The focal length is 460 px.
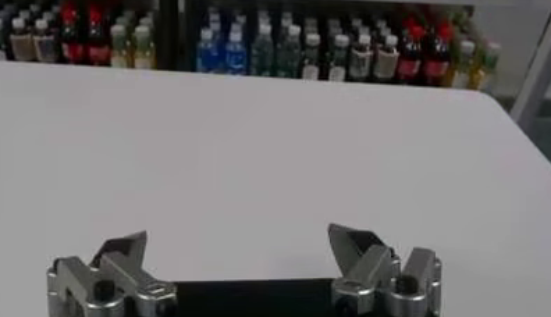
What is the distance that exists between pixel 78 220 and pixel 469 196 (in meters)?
0.326

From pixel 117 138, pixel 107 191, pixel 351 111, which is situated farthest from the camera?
pixel 351 111

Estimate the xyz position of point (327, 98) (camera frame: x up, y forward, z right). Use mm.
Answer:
(69, 534, 58)

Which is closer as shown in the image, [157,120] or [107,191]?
[107,191]

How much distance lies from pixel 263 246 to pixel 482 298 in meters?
0.151

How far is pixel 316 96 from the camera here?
0.535 meters

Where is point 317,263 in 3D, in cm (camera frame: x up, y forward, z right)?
(-7.4, 33.6, 2.9)

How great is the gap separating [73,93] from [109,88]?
4.0 centimetres

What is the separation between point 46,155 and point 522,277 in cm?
39.7

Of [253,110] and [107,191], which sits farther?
[253,110]

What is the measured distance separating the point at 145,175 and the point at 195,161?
4.7 centimetres

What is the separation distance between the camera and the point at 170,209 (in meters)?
0.364

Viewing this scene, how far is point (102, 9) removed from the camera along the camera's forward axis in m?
1.270

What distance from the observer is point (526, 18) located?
1.355 meters

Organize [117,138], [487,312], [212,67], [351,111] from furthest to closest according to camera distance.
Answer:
[212,67], [351,111], [117,138], [487,312]

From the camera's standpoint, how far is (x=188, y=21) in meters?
1.179

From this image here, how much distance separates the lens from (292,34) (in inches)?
49.41

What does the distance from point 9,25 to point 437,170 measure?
1293 millimetres

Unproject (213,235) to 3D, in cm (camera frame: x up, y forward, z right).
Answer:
(-5.8, 34.7, -4.7)

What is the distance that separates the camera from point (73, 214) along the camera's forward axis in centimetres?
34.8

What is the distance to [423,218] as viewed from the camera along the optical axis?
0.386 metres

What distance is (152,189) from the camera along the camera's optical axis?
1.247ft

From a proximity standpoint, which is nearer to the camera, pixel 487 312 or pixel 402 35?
pixel 487 312
